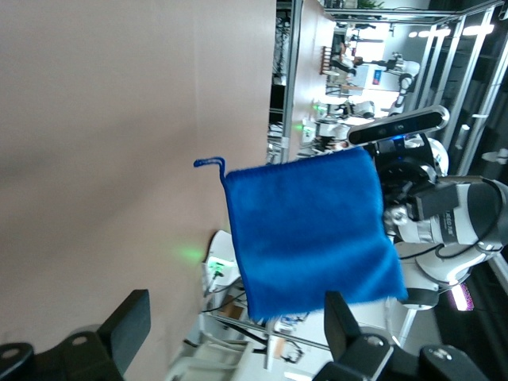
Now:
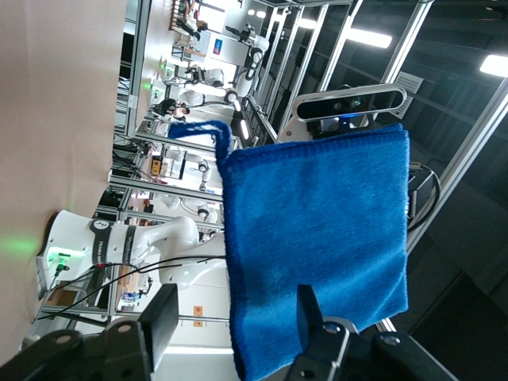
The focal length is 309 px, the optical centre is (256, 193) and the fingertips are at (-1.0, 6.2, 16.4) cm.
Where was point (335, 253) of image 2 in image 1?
[308, 236]
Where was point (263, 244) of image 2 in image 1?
[255, 226]
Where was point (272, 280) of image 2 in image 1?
[260, 249]
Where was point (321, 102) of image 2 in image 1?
[366, 130]
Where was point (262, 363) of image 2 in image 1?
[264, 309]
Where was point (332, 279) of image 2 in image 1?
[307, 254]
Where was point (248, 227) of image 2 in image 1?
[243, 215]
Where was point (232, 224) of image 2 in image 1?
[231, 213]
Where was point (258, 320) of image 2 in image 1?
[258, 279]
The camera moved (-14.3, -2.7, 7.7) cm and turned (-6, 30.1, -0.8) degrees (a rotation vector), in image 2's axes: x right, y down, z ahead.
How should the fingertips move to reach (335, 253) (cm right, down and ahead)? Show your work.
Same point in image 1: (308, 236)
Lens distortion: small
Corrected for the turn = (308, 236) rotated by (6, -30.1, 0.8) degrees = (140, 204)
Disparity in x = 140 - 335 = -195 px
Pixels from centre = 140 - 256 = -116 px
Depth = (focal length * move right - pixels from centre * move ahead) / disparity = (309 * (-14.3) - (-116) * 7.7) / (-195) = (-4418.7 - (-893.2)) / (-195) = -3525.5 / (-195) = 18.1 cm
Right of the camera = (x - centre x) * depth / focal length = (335 - 256) * 18.1 / 309 = 4.6 cm
Down from the camera = (y - centre y) * depth / focal length = (253 - 193) * 18.1 / 309 = 3.5 cm
Offset = (right, down, depth) - fingertips = (4.6, 3.5, 18.1) - (-1.0, 6.2, 16.4) = (5.6, -2.7, 1.7) cm
Would closing now pinch that exact spot? no
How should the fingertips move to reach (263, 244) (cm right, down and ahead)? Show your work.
Same point in image 1: (255, 226)
Lens distortion: small
Corrected for the turn = (255, 226) rotated by (6, -30.1, 0.8) degrees = (76, 194)
Disparity in x = 76 - 263 = -187 px
Pixels from centre = 76 - 256 = -180 px
Depth = (focal length * move right - pixels from centre * move ahead) / disparity = (309 * (-14.3) - (-180) * 7.7) / (-187) = (-4418.7 - (-1386)) / (-187) = -3032.7 / (-187) = 16.2 cm
Right of the camera = (x - centre x) * depth / focal length = (263 - 256) * 16.2 / 309 = 0.4 cm
Down from the camera = (y - centre y) * depth / focal length = (244 - 193) * 16.2 / 309 = 2.7 cm
Offset = (right, down, depth) - fingertips = (0.4, 2.7, 16.2) - (-1.0, 6.2, 16.4) = (1.4, -3.5, -0.2) cm
Would closing now pinch that exact spot? no
